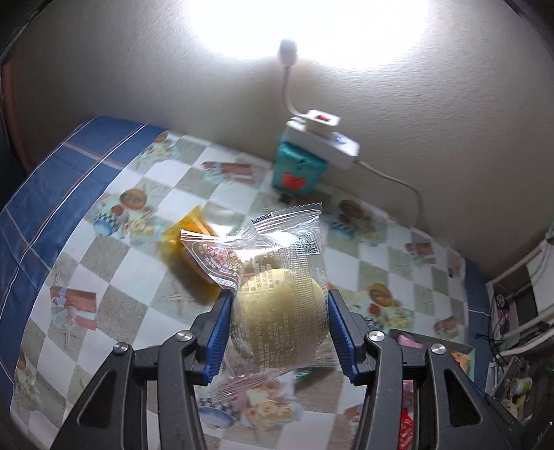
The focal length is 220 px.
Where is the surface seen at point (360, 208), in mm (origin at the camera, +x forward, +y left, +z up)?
(420, -168, 35)

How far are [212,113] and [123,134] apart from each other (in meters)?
0.220

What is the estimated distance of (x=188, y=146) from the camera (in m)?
0.395

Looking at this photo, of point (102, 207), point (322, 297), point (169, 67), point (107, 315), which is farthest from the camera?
point (169, 67)

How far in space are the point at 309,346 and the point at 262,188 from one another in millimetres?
314

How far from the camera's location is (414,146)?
0.324m

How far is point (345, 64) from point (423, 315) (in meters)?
0.447

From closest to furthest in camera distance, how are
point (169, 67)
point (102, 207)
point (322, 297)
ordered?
1. point (322, 297)
2. point (102, 207)
3. point (169, 67)

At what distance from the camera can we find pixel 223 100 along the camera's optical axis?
353 millimetres

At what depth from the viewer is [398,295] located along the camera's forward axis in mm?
327

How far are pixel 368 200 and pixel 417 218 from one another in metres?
0.135

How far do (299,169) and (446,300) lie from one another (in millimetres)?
413

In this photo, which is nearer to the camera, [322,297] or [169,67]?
[322,297]

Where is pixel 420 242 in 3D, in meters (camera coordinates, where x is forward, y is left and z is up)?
(0.413, -0.318, -0.035)

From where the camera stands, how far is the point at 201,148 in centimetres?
40.1

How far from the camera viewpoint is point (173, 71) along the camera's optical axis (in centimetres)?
31.5

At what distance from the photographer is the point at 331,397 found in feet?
0.685

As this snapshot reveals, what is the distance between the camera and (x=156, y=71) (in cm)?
31.5

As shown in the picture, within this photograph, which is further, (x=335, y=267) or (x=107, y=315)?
(x=335, y=267)

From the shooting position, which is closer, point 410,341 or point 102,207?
point 410,341

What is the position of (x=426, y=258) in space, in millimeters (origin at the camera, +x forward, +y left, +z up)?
(400, -331, -68)

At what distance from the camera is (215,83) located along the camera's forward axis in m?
0.329

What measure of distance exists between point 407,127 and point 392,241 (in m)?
0.223
